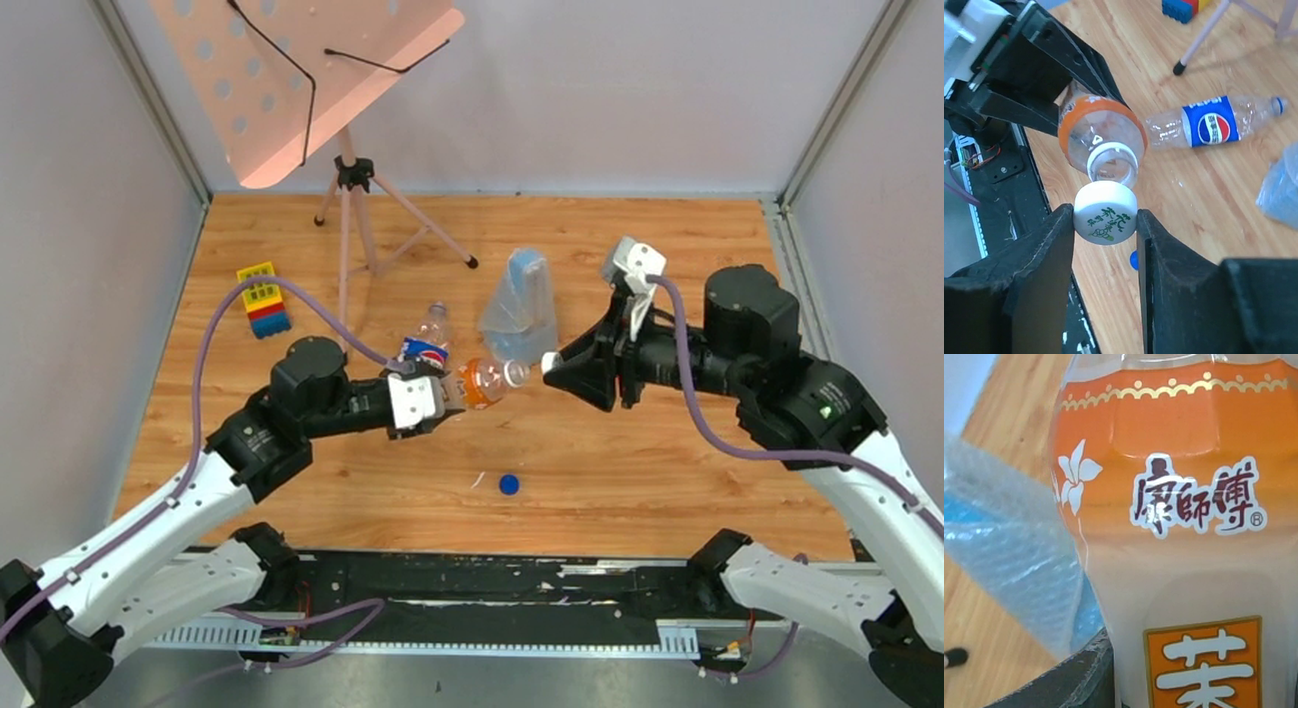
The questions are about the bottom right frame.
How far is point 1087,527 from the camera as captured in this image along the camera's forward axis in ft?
0.276

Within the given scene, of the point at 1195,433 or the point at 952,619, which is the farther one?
the point at 952,619

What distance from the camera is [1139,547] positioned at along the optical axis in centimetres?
8.0

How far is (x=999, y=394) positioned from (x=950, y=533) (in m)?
0.465

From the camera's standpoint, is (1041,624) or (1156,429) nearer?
(1156,429)

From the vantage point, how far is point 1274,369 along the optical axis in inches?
3.16

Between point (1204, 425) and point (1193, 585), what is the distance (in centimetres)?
2.6

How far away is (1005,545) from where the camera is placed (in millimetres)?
348

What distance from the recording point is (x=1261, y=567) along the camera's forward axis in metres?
0.080

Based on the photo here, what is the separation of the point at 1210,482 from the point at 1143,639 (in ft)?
0.104

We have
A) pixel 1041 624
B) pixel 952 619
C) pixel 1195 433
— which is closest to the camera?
pixel 1195 433

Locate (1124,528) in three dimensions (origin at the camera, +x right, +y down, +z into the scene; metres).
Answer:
(0.001, 0.000, 0.080)

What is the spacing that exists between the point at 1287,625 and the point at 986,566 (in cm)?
29.7

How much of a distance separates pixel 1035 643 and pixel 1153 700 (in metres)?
0.418

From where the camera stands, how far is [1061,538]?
0.364 m

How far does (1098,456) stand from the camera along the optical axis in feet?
0.268

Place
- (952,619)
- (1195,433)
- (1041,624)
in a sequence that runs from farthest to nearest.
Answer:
1. (952,619)
2. (1041,624)
3. (1195,433)

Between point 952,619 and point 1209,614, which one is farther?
point 952,619

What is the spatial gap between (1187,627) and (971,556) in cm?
28.7

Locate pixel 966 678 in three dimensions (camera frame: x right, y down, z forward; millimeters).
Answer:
(-157, 153, 520)

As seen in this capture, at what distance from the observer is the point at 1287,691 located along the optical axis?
0.296 feet

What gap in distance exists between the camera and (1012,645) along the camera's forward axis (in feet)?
1.664

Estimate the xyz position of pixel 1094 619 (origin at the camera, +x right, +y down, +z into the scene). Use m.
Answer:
(-0.021, 0.074, 0.410)
